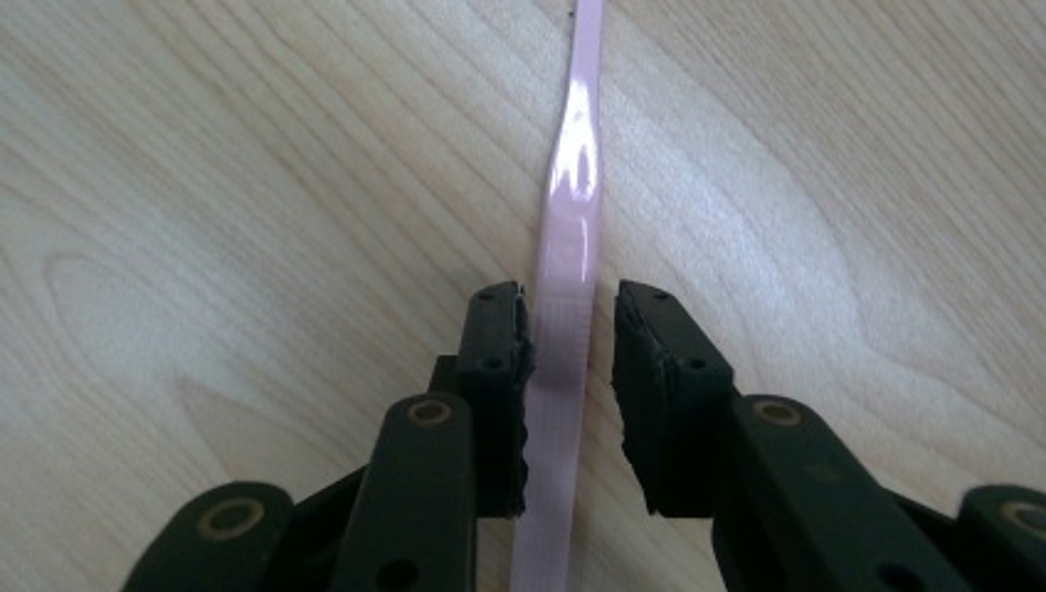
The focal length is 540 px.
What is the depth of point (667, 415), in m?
0.074
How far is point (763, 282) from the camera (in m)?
0.119
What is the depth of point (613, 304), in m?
0.118
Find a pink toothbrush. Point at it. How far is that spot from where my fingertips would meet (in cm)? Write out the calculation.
Where the fingertips would meet: at (564, 336), depth ≈ 11.2 cm
Pink toothbrush: at (566, 247), depth ≈ 11.8 cm
Forward = object depth - fingertip depth = 11.8 - 11.2 = 0.6 cm
Right of the fingertips ≈ 0.1 cm
Down from the fingertips ≈ -1.9 cm
Distance = √(forward² + right² + down²) = √(0.6² + 0.1² + (-1.9)²) = 2.0 cm
